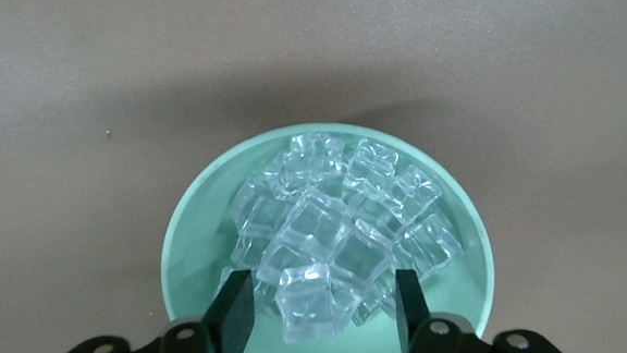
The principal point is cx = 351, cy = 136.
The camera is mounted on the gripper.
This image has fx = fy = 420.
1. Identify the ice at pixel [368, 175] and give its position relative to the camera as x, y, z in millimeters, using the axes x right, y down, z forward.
(8, 17, 182)
